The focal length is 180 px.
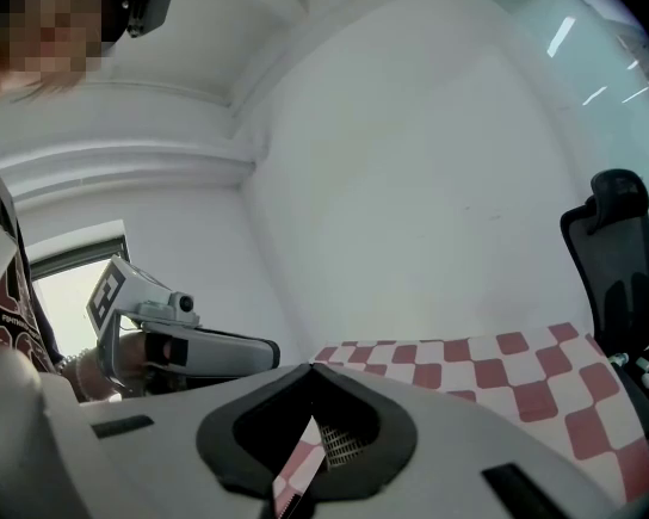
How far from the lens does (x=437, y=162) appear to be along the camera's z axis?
74.4 cm

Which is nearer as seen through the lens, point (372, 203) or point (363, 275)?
point (372, 203)

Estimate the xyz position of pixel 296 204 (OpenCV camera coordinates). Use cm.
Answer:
(-19.6, -39.3, 125.6)

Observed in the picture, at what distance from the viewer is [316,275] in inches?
51.23

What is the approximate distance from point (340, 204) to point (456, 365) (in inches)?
37.89

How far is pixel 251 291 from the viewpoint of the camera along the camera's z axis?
1.444m

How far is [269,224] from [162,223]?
828 millimetres

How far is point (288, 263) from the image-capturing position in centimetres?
143.9

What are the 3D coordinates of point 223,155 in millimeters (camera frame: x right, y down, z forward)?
(-740, -795, 1151)

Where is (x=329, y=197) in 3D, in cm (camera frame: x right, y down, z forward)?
(3.6, -38.6, 110.3)

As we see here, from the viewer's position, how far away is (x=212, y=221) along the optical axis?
1.332 m

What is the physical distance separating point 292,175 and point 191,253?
94.0cm

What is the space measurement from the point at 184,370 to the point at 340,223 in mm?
1078

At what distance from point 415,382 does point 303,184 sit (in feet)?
3.966

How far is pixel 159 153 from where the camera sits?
770 millimetres

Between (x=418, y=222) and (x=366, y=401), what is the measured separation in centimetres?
95.5

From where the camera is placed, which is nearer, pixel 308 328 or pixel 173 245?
pixel 173 245

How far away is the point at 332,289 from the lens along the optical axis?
1.254m

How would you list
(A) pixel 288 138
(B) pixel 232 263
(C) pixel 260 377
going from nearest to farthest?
(C) pixel 260 377 < (A) pixel 288 138 < (B) pixel 232 263

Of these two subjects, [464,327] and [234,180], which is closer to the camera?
[464,327]

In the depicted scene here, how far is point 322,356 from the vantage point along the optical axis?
0.565 m

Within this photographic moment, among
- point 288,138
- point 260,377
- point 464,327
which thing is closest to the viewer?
point 260,377

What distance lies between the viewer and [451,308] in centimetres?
84.0
